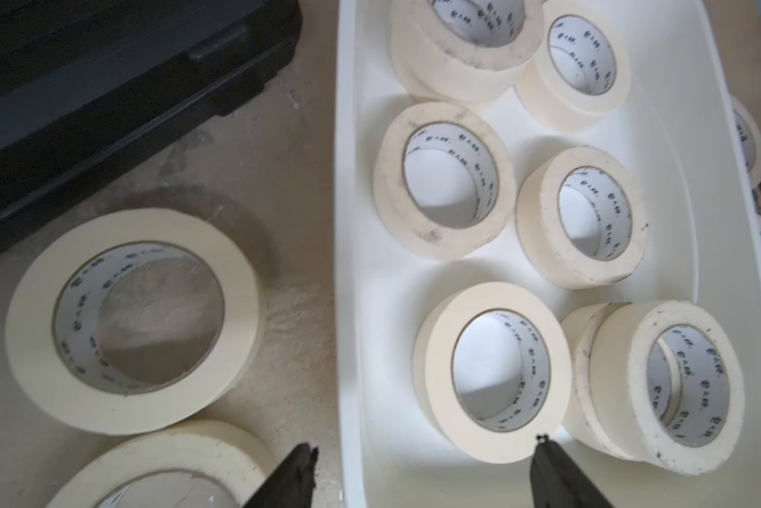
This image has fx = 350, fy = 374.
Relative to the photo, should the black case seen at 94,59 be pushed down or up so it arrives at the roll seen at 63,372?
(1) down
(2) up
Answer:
(1) down
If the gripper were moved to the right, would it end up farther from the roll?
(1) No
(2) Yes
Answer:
(2) Yes
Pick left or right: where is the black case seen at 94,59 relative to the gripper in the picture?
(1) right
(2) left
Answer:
(2) left
